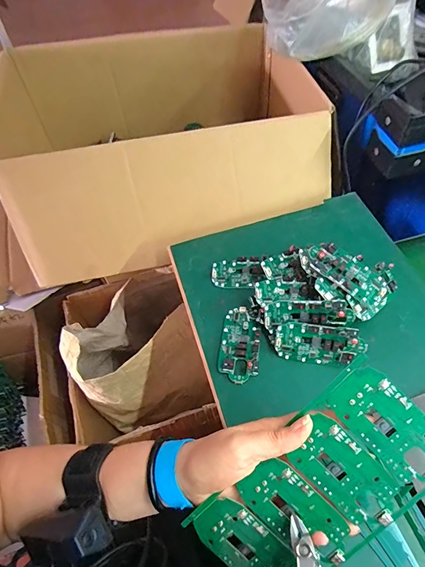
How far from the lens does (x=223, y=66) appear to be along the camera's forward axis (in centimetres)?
82.7

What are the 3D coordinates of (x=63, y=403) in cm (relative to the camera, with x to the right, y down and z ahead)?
(-30.0, 24.9, 70.1)

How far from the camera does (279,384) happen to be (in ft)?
1.259

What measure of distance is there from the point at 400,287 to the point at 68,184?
0.476 m

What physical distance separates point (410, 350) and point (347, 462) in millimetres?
210

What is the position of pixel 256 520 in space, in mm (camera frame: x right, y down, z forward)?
(34, 183, 238)

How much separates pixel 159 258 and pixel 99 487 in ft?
1.224

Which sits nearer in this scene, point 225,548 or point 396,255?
point 225,548

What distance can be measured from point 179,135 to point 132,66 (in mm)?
309

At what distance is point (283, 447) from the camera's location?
22.3cm

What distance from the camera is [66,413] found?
69.4 cm

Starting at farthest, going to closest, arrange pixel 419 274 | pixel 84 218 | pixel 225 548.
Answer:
pixel 84 218
pixel 419 274
pixel 225 548

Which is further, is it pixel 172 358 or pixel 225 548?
pixel 172 358

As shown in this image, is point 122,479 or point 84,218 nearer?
point 122,479

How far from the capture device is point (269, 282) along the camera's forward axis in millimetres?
423

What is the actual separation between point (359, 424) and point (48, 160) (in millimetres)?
509

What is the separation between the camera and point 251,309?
0.435 meters

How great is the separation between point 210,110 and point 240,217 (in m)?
0.432

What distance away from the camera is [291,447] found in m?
0.223

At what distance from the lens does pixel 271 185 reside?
579mm

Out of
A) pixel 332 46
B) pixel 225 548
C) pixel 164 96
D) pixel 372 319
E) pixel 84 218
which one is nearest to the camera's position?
pixel 225 548

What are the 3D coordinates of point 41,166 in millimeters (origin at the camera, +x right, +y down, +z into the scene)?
(-227, -150, 527)

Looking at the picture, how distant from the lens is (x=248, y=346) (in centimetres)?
40.1
